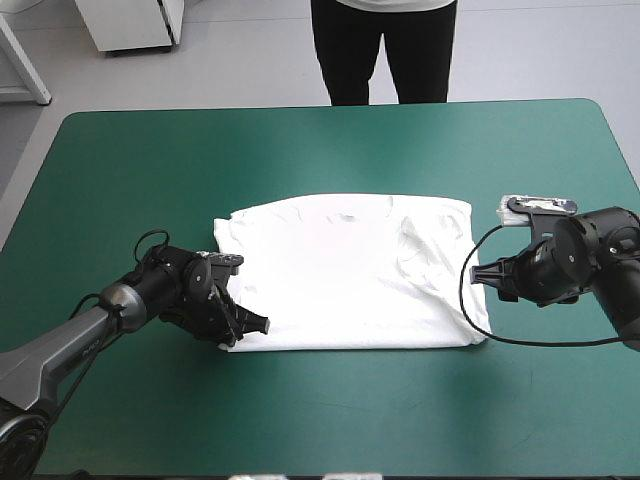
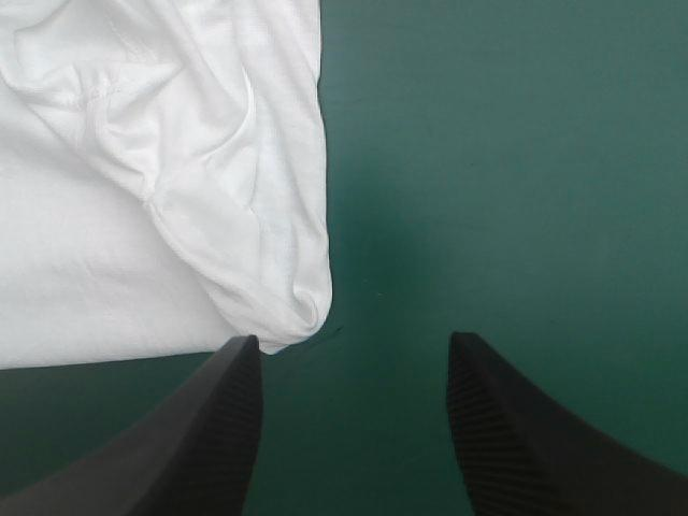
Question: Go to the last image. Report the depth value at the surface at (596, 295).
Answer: Approximately 25.0 cm.

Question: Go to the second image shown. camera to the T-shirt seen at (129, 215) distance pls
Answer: Approximately 24.5 cm.

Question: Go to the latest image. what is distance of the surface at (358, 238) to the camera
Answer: Approximately 24.9 cm.

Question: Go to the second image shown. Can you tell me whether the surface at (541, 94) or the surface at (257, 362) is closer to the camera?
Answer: The surface at (257, 362).

